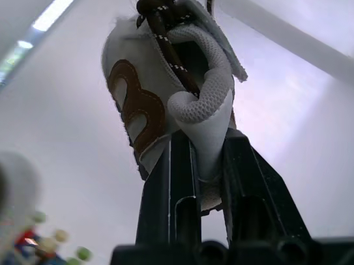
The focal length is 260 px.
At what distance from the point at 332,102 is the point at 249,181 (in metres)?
1.02

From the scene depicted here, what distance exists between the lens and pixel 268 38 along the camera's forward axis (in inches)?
38.98

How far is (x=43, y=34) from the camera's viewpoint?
3.337 ft

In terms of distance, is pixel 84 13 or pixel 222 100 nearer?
pixel 222 100

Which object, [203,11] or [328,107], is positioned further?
[328,107]

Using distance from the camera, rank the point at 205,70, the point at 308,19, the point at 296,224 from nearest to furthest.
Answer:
the point at 296,224
the point at 205,70
the point at 308,19

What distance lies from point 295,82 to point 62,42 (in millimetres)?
908

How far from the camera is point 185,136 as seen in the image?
3.23 inches

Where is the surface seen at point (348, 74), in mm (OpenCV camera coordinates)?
(638, -215, 921)

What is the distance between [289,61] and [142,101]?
98.9 centimetres

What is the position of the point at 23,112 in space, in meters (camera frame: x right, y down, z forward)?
(-0.570, -0.075, 0.949)

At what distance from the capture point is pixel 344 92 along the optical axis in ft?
3.02

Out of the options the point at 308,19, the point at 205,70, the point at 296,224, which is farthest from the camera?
the point at 308,19

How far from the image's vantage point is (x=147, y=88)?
0.12 m

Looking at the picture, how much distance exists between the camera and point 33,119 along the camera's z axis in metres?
0.94

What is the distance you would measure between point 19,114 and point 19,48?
278 mm

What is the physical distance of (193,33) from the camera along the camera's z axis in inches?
3.82

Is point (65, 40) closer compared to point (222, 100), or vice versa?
point (222, 100)

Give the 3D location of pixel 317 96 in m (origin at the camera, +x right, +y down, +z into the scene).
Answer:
(0.519, -0.133, 0.926)

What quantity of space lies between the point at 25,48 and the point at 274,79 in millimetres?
979

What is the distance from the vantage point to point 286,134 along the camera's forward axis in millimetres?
906

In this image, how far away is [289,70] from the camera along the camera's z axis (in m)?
0.95

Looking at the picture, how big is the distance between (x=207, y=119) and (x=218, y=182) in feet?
0.08
